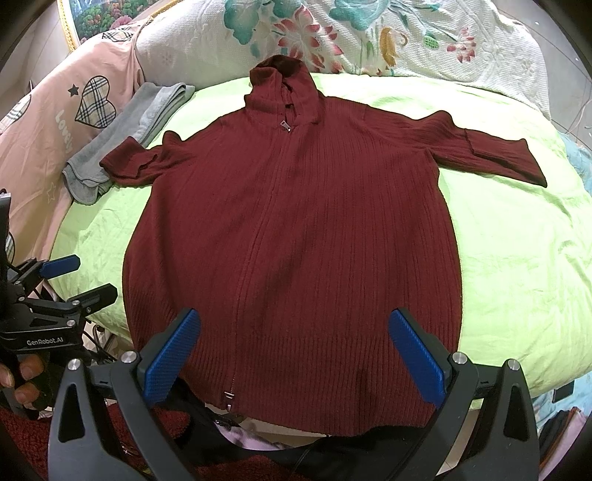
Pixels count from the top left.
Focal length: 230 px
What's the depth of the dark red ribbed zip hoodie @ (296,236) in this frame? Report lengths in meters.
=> The depth of the dark red ribbed zip hoodie @ (296,236) is 0.230 meters.
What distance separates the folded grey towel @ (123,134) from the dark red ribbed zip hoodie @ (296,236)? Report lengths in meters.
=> The actual distance between the folded grey towel @ (123,134) and the dark red ribbed zip hoodie @ (296,236) is close to 0.682 meters.
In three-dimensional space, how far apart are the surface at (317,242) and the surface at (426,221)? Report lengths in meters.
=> The Euclidean distance from the surface at (317,242) to the surface at (426,221) measures 0.113 meters.
